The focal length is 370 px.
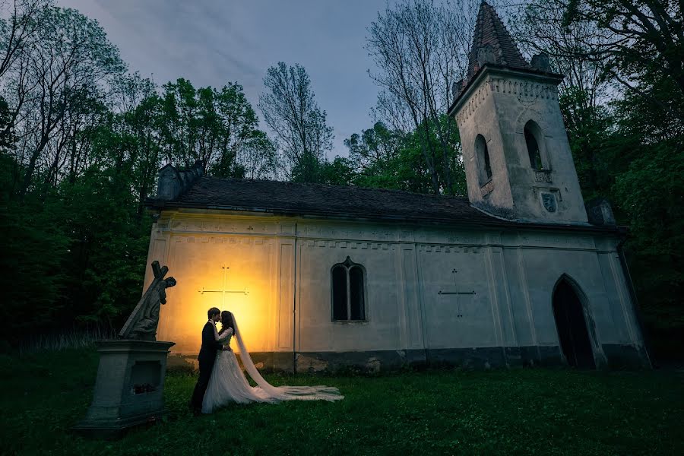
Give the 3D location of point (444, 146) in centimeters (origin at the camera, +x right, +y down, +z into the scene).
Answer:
(698, -558, 2559)

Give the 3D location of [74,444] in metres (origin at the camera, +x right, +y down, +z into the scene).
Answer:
(-3.77, 3.05, 5.28)

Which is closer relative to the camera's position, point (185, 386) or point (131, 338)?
point (131, 338)

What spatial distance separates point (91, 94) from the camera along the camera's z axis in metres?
22.7

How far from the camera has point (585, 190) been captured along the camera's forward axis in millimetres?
22375

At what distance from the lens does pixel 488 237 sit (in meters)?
14.7

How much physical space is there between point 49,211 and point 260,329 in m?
14.2

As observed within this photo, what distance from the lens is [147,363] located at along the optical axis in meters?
6.70

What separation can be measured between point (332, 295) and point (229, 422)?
6847mm

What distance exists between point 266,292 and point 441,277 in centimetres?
640

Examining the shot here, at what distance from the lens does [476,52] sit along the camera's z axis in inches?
712

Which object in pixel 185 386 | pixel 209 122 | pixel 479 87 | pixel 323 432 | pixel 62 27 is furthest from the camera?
pixel 209 122

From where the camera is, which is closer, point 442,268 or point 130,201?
point 442,268

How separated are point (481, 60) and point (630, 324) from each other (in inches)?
513

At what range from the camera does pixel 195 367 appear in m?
11.0

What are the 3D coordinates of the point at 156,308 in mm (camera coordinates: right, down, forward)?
(-3477, 1521, 7039)

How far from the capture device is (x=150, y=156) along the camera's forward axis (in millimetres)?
27406

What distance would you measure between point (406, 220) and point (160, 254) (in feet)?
27.6

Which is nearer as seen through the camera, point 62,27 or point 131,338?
point 131,338

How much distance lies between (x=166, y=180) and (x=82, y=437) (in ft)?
28.2

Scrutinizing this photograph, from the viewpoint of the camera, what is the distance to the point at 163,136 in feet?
91.9

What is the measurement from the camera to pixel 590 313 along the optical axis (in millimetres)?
14750

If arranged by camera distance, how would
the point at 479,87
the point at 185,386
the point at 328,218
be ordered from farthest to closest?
the point at 479,87, the point at 328,218, the point at 185,386
